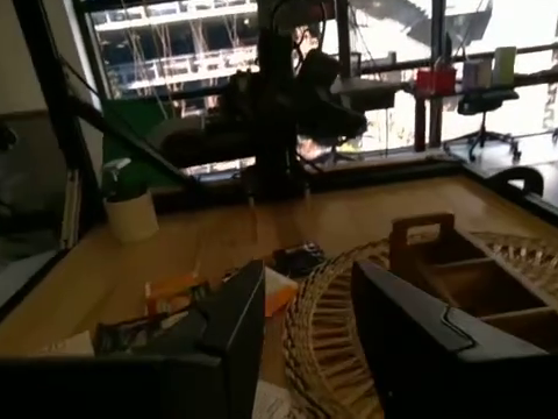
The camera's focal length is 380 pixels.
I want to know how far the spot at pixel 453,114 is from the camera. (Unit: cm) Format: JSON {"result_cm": 332.7}
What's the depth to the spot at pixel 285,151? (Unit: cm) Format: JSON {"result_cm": 71.7}
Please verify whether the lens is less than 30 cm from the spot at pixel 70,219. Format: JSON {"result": false}
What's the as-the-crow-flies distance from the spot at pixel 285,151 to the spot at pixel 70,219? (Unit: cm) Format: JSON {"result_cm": 40.4}
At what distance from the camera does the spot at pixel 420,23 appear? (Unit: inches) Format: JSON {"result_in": 125.8}
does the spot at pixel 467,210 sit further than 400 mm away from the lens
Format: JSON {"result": true}
